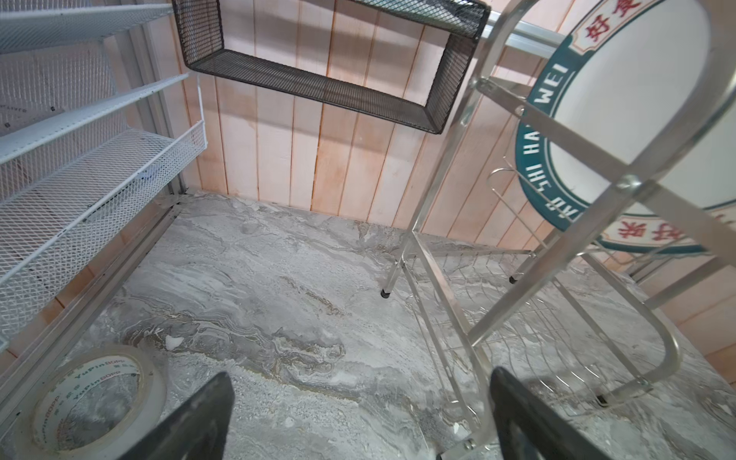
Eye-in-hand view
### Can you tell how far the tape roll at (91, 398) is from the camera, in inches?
The camera is 11.0 inches from the tape roll at (91, 398).

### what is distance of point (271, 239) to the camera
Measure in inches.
About 19.6 inches from the camera.

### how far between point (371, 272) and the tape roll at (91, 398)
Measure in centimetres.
It's about 39.3 centimetres.

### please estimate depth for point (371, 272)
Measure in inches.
Looks like 19.5 inches.

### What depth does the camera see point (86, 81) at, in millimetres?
The depth is 323 millimetres.

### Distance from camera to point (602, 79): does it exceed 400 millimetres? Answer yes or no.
No

